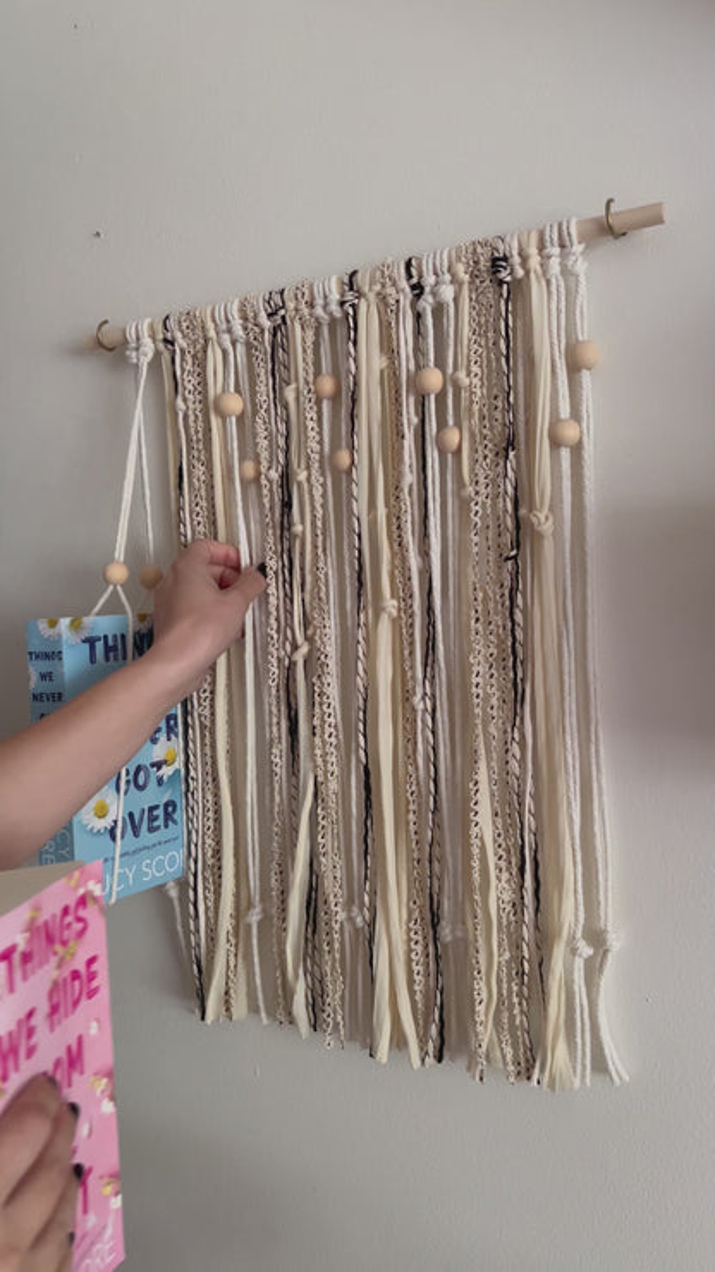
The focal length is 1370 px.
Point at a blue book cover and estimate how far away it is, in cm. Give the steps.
Location: (141, 777)
Opposite edges: (73, 619), (148, 887)
Size in pixels = sqrt((148 - 73)**2 + (887 - 619)**2) = 278 px
Real size ~ 21.3 cm
Depth = focal length * real size / size in pixels = 1370 * 21.3 / 278 = 105.0 cm
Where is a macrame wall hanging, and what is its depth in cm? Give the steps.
Location: (403, 655)
Opposite edges: (389, 263), (423, 1061)
Size in pixels = sqrt((423 - 389)**2 + (1061 - 263)**2) = 799 px
Real size ~ 58.0 cm
Depth = focal length * real size / size in pixels = 1370 * 58.0 / 799 = 99.4 cm
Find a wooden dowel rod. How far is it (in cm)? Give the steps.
Location: (581, 229)
Opposite edges: (97, 337), (664, 214)
Size in pixels = sqrt((664 - 97)**2 + (337 - 214)**2) = 580 px
Real size ~ 38.6 cm
Depth = focal length * real size / size in pixels = 1370 * 38.6 / 580 = 91.2 cm
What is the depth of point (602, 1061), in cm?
96.0
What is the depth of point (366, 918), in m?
1.017
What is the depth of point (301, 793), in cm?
103.8
